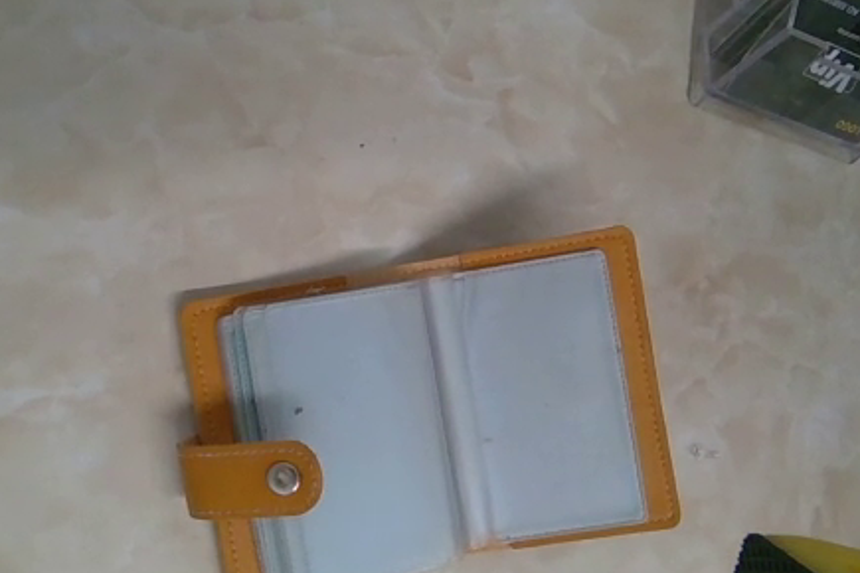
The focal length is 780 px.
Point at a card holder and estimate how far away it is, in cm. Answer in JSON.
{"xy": [467, 398], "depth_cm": 27.0}
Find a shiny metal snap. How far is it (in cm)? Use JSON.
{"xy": [283, 475], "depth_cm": 22.3}
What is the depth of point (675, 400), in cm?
31.9
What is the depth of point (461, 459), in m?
0.268
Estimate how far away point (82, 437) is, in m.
0.232
